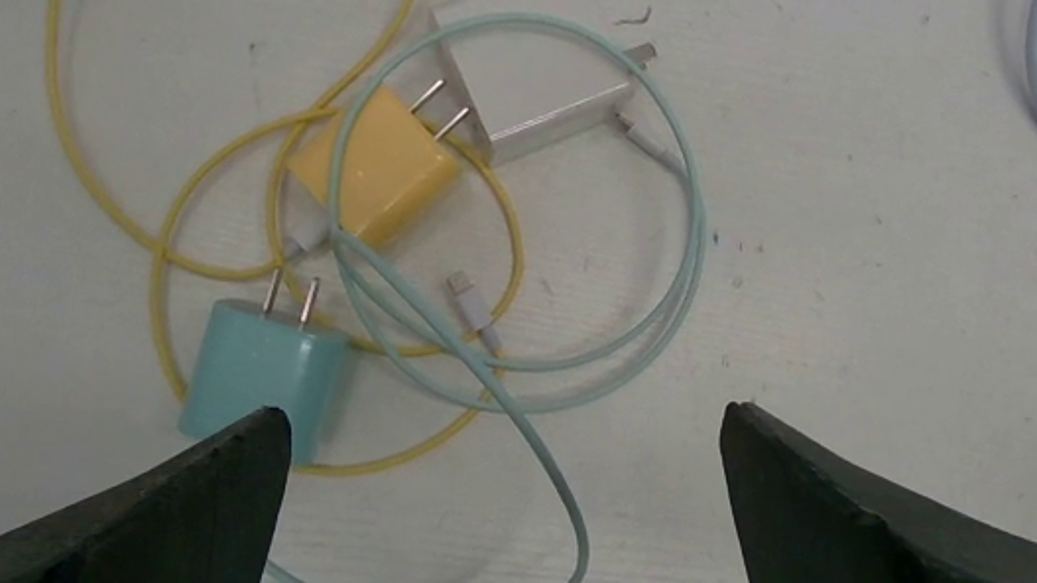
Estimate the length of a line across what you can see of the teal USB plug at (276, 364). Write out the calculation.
Physical size ≈ 4.3 cm
Edge pixels: (201, 343), (339, 383)
Size in pixels = √((339 − 201)² + (383 − 343)²) = 144 px
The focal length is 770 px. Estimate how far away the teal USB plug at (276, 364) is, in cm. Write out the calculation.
Depth = focal length × physical size / size in pixels = 770 × 4.3 / 144 = 23.0 cm
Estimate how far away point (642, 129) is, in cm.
29.2
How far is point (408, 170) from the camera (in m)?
0.25
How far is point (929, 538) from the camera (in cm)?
8.3
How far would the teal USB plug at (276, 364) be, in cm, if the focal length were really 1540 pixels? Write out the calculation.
Depth = focal length × physical size / size in pixels = 1540 × 4.3 / 144 = 46.0 cm
